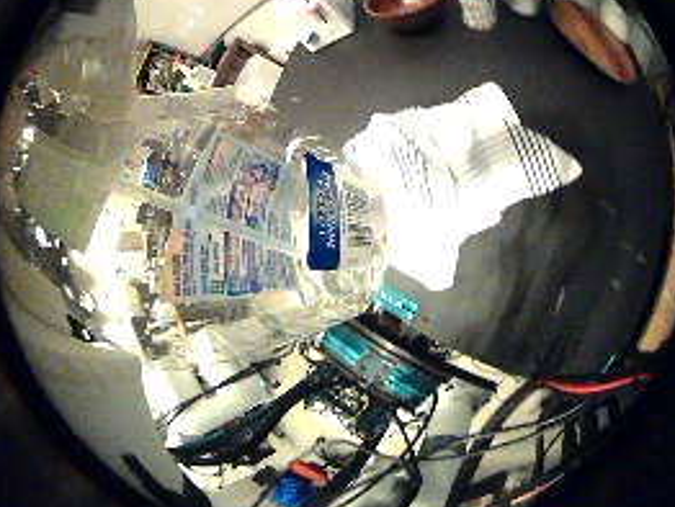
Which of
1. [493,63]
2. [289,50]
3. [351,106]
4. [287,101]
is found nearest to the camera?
[493,63]

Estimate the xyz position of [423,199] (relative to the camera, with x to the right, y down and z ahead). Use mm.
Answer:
(114, -67, 233)

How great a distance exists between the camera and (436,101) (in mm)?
247

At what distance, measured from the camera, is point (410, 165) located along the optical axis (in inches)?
8.80

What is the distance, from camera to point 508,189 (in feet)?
0.68

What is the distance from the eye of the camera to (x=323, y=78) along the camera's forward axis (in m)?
0.37

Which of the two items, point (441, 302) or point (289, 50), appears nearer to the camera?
point (441, 302)

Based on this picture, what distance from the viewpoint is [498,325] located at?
0.25m

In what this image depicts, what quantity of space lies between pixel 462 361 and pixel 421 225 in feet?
1.29

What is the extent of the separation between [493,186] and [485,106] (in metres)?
0.13

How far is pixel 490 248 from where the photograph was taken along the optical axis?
0.812ft

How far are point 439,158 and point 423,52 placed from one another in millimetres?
282

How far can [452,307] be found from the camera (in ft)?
0.96

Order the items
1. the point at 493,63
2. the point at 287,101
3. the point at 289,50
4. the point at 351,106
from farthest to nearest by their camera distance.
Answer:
the point at 289,50 → the point at 287,101 → the point at 351,106 → the point at 493,63

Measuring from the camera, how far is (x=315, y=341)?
547mm

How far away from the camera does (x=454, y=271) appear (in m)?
0.28

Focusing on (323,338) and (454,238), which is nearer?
(454,238)

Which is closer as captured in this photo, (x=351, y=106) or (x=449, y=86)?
(x=449, y=86)

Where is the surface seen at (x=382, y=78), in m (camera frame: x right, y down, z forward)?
(0.097, -0.362, 0.291)

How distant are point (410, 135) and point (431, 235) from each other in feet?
0.49

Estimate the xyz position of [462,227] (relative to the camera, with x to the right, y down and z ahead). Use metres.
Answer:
(0.171, -0.027, 0.235)

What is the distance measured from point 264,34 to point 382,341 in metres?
1.52

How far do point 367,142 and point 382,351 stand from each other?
0.46 metres
